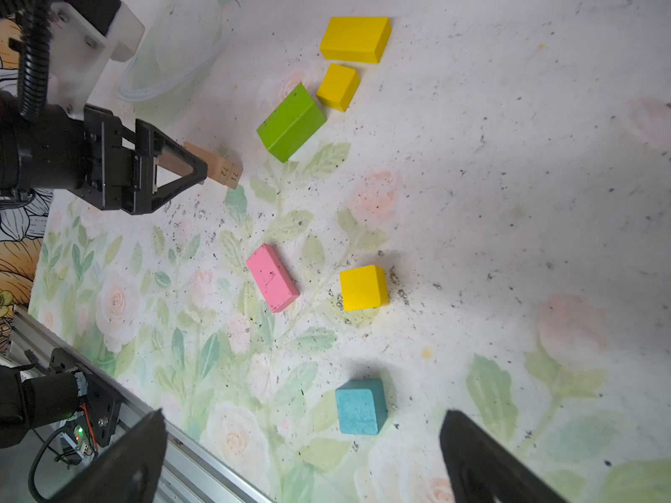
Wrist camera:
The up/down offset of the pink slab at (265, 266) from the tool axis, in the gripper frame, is 0.038 m down.
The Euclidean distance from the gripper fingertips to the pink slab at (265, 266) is 0.195 m.
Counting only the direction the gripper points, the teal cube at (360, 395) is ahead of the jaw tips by 0.084 m.
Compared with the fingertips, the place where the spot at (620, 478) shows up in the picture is lower.
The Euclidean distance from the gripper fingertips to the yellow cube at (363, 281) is 0.136 m.
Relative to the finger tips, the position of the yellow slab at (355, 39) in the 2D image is higher.
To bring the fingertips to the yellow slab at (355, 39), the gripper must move 0.050 m to the right, 0.146 m up and 0.256 m forward.
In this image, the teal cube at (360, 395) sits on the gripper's right.
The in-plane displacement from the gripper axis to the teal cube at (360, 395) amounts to 0.043 m to the right and 0.085 m down.
